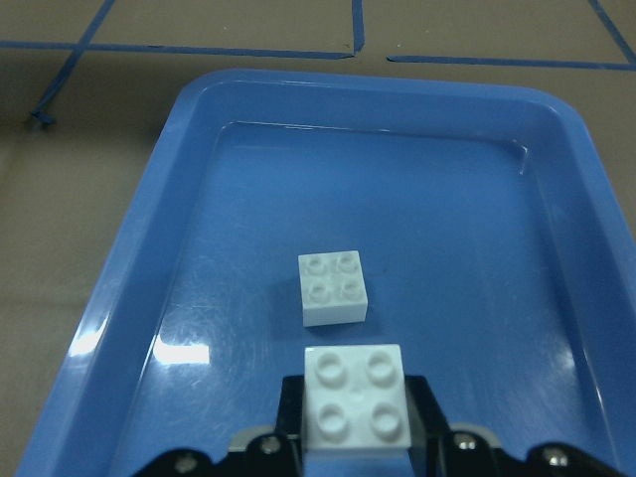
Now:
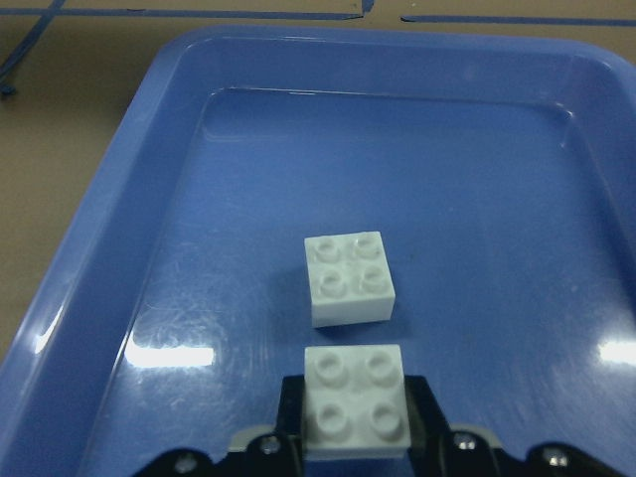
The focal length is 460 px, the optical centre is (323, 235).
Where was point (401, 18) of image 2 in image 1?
[387, 58]
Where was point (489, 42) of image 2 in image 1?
[457, 89]
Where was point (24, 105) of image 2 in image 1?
[62, 134]
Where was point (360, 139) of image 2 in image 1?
[347, 169]
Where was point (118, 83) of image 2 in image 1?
[142, 116]
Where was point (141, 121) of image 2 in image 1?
[167, 156]
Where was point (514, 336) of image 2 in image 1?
[462, 335]
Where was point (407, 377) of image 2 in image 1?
on the gripper
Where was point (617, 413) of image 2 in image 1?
[537, 396]
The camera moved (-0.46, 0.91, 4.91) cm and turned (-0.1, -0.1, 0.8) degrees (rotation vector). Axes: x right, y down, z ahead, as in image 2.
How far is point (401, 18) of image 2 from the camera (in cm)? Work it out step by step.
Same point in image 1: (387, 58)
Lens distortion: small
With the camera's turn undone = (387, 58) rotated by (0.1, 0.1, -0.8) degrees = (385, 56)
Parallax in y = 56 - 18 = 38 px
Pixels from centre = 56 - 235 = -179 px
Depth = (focal length * move down - pixels from centre * move ahead) / parallax = (460 * 0.91 - (-179) * 4.91) / 38 = (418.6 - (-878.89)) / 38 = 1297.49 / 38 = 34.1 cm
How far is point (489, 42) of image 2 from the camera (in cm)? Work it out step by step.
Same point in image 1: (457, 89)
Lens distortion: small
With the camera's turn undone = (457, 89) rotated by (0.1, 0.1, -0.8) degrees = (456, 86)
Parallax in y = 86 - 42 = 44 px
Pixels from centre = 86 - 235 = -149 px
Depth = (focal length * move down - pixels from centre * move ahead) / parallax = (460 * 0.91 - (-149) * 4.91) / 44 = (418.6 - (-731.59)) / 44 = 1150.19 / 44 = 26.1 cm
